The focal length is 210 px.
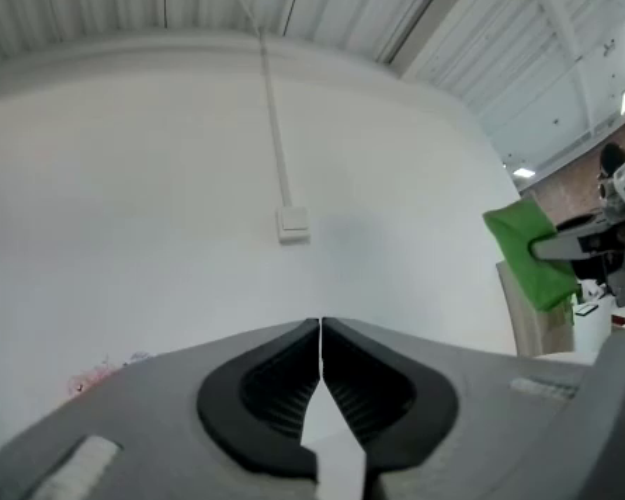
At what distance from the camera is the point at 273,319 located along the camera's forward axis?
20.82 inches

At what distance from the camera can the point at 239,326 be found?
1.639 ft

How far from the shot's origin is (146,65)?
567mm

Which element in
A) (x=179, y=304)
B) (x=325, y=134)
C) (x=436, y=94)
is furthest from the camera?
(x=436, y=94)

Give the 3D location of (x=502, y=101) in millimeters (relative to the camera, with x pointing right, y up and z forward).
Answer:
(2269, 1665, 1585)

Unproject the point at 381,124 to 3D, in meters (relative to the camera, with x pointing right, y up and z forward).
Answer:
(0.342, 0.615, 0.898)

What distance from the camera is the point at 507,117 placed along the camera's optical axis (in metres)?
1.841

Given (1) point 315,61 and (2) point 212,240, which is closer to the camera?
(2) point 212,240

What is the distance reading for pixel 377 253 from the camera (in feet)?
2.220

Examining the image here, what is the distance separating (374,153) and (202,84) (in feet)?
2.520

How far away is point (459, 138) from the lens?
3.952 ft

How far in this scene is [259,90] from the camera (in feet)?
2.333

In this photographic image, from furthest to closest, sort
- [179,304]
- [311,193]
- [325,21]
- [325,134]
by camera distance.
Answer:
[325,21]
[325,134]
[311,193]
[179,304]

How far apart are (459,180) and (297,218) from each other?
1019mm

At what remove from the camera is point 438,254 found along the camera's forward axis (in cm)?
77.0

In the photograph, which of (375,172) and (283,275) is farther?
(375,172)

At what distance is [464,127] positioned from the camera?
131.9 centimetres

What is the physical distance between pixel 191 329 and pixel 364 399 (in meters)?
0.503

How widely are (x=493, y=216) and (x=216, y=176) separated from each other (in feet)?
2.150

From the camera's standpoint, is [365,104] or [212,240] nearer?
[212,240]

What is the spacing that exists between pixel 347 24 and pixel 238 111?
1056 millimetres

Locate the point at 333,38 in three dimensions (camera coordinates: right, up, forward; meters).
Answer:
(0.128, 1.364, 0.965)

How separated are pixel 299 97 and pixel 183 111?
48.2 centimetres
